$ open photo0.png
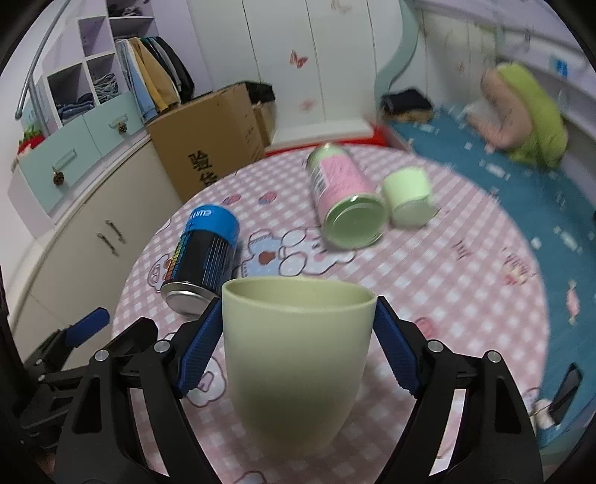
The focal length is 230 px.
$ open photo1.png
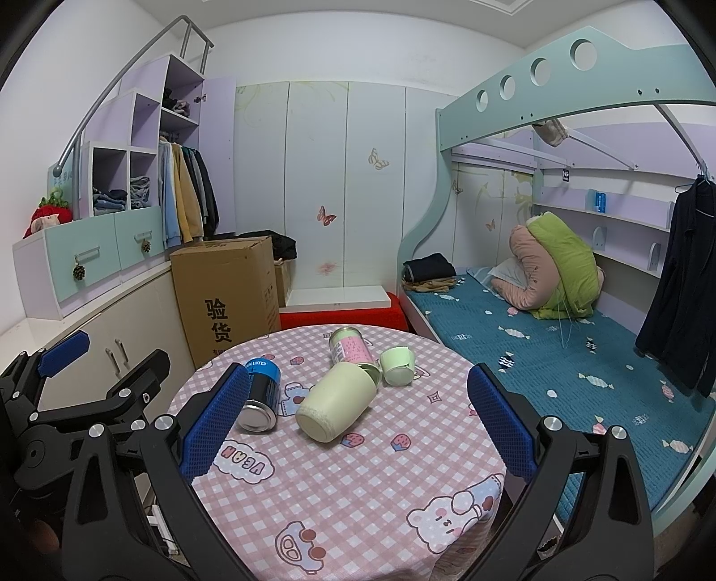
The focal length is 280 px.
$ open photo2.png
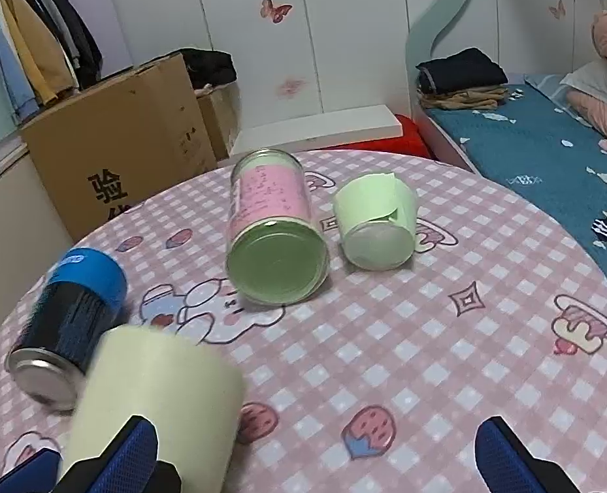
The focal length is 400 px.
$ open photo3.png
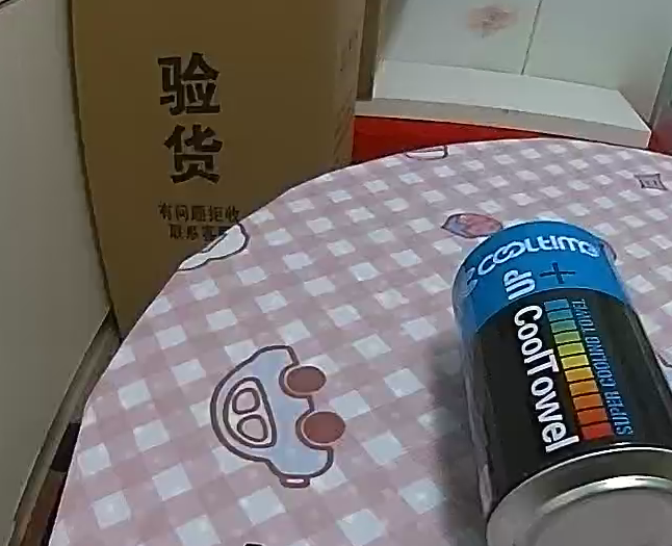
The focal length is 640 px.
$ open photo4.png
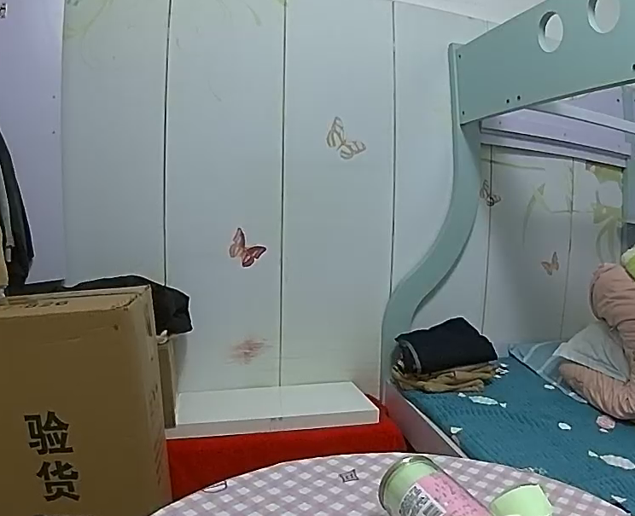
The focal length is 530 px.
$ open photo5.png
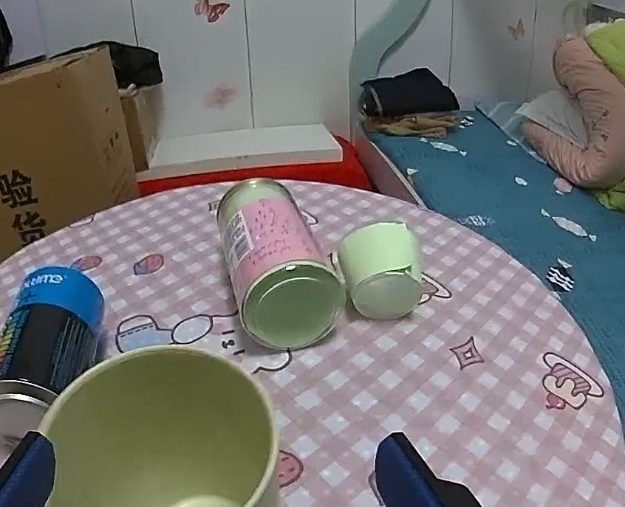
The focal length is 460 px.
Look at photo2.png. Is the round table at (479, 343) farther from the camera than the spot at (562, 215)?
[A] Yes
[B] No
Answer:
[B]
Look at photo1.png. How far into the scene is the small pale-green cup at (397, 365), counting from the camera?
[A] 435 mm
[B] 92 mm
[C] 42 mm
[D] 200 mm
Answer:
[A]
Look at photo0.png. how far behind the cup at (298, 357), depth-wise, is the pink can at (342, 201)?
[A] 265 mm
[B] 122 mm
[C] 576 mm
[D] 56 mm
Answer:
[B]
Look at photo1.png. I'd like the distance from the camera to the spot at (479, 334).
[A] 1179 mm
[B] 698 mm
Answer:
[A]
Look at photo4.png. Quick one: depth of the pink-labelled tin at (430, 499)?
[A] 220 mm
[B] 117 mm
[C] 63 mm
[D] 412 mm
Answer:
[D]
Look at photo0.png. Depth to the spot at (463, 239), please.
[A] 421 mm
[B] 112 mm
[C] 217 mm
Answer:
[C]
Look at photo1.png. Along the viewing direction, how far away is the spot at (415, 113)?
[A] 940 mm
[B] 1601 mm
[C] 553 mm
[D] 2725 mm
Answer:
[B]
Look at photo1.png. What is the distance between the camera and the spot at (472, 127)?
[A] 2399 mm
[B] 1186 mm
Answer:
[B]
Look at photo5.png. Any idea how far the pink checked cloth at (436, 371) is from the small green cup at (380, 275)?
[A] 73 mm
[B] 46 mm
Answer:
[A]
